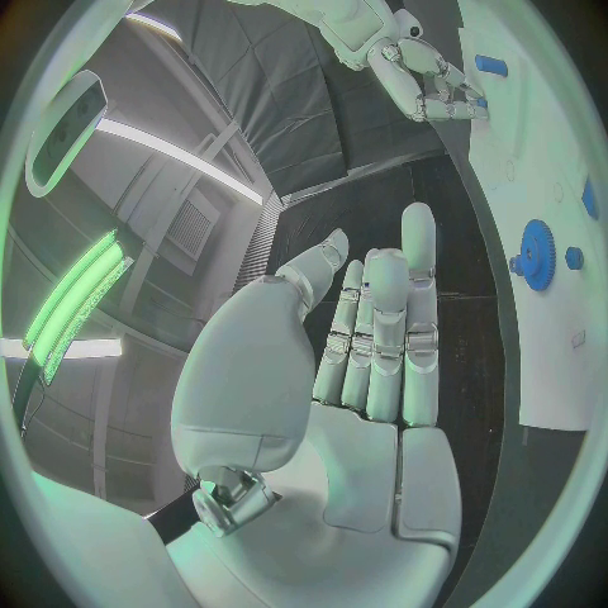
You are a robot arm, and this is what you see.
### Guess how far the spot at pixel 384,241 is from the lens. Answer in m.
It's 0.695 m away.

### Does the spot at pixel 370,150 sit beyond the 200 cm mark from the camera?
No.

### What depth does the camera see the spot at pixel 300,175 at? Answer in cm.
Estimated at 97.2 cm.

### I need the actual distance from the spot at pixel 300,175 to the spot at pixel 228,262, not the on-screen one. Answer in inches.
I get 40.3 in.

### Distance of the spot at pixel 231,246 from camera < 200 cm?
Yes.

